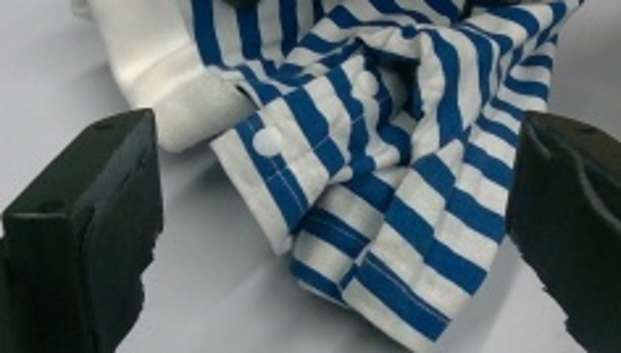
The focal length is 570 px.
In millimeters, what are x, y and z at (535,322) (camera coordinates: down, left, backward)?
(53, -81, -208)

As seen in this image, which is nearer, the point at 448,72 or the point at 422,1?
the point at 448,72

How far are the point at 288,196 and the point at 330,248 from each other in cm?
2.4

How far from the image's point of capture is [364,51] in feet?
0.63

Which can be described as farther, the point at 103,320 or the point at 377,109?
the point at 377,109

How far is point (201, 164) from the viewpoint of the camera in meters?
0.22

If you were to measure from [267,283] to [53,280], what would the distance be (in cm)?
12.6

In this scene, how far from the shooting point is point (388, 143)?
0.623 ft

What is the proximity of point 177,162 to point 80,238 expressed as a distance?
0.15 m

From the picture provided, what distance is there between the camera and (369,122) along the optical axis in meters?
0.19

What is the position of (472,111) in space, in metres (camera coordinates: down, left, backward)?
(-0.022, -0.054, -0.193)

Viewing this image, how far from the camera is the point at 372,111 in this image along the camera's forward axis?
0.616ft

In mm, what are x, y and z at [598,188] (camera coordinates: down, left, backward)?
(2, -42, -84)

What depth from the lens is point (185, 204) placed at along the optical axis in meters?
0.20

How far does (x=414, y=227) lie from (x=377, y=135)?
34 mm

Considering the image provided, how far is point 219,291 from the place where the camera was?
0.19 meters

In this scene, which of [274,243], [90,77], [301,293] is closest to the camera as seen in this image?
[274,243]

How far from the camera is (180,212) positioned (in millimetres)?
202

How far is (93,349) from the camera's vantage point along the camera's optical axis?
7.5 cm

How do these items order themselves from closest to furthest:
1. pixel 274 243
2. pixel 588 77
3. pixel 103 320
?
pixel 103 320 < pixel 274 243 < pixel 588 77

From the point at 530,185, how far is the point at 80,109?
0.18 metres

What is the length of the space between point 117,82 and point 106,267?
0.497 feet
